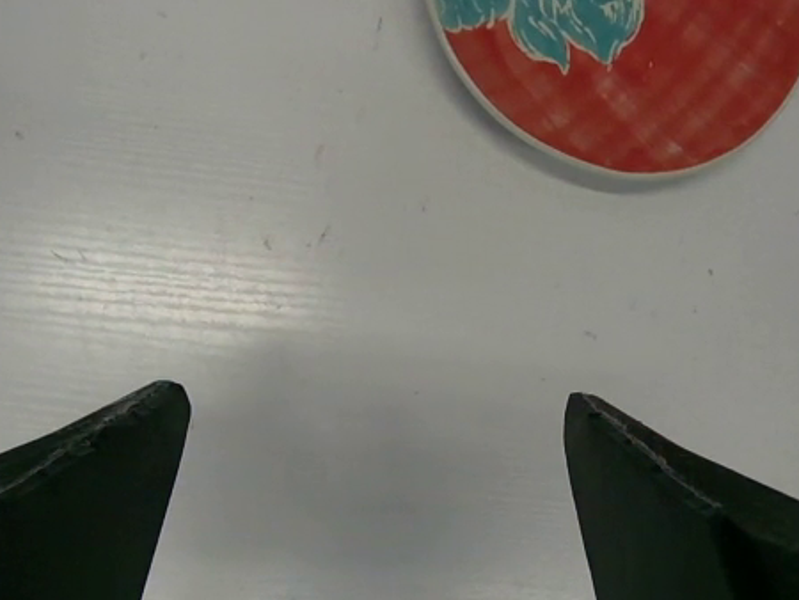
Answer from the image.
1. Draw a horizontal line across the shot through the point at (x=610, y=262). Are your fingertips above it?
No.
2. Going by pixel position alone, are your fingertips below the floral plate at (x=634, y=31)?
Yes.
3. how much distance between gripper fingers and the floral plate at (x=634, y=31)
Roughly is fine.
Around 11 inches.
